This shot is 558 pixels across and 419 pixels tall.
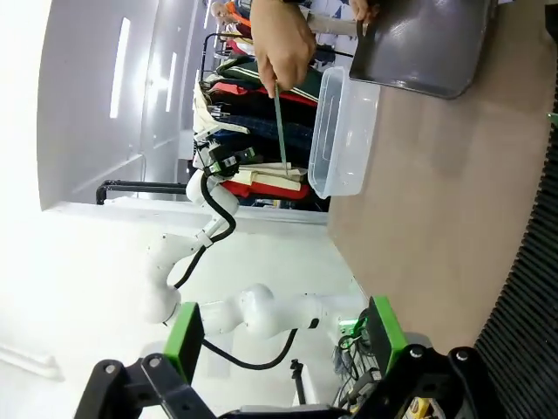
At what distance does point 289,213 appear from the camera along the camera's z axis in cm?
235.6

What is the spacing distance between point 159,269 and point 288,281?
1270mm

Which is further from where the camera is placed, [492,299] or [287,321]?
[287,321]

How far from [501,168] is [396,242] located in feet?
0.955

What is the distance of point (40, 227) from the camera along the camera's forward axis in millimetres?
1846

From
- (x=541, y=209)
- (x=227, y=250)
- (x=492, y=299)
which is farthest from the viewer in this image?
(x=227, y=250)

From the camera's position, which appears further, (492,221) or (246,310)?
(246,310)

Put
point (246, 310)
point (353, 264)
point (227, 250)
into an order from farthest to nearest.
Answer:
point (227, 250) → point (246, 310) → point (353, 264)

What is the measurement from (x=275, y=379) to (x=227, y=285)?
3.375ft

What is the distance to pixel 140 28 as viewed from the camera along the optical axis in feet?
10.028

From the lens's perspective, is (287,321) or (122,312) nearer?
(287,321)

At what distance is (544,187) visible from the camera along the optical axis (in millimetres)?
241

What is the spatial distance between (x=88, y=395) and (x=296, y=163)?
6.714 feet

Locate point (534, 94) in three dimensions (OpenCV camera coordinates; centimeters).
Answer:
(28.9, -13.8, 25.2)

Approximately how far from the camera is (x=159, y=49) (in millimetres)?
3968

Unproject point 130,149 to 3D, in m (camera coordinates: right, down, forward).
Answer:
(-1.893, -0.847, 3.632)

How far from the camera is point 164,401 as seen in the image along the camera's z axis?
77 mm

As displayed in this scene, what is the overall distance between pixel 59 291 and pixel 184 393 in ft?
8.648

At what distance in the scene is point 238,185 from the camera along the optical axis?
210.2 centimetres

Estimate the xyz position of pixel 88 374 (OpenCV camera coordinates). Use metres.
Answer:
(-1.776, 1.461, 2.286)

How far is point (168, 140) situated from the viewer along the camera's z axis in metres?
5.422

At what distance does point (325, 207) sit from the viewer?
2514 mm

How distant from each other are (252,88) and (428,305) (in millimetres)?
1644
